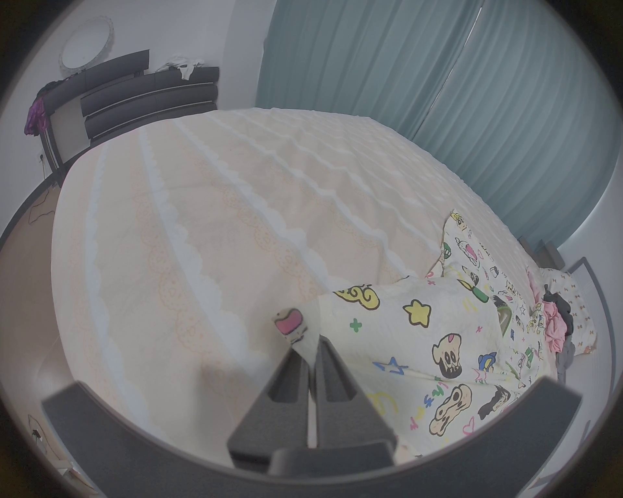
(1) What's the depth to pixel (287, 247), in cm? Tell me briefly.
Solution: Roughly 13.7 cm from the viewpoint.
(2) How far from the camera would you say pixel (294, 105) is, in cm? Tell me briefly.
Solution: About 130.4 cm from the camera.
(3) Pixel (374, 180) is how far from the camera, in cm? Answer in a sentence.
Solution: I'd estimate 27.1 cm.
(4) What's the distance from my viewpoint to pixel (358, 148), in cm? Tell me briefly.
Solution: About 36.4 cm from the camera.
(5) In this image, is pixel (297, 154) over 50 cm away from the camera?
Solution: no
(6) Given 41 cm, is pixel (339, 168) nearer the camera than that?
Solution: yes
(7) Let me know the depth of pixel (297, 287). (in cm) Tell me briefly.
Solution: 11.8 cm, roughly.
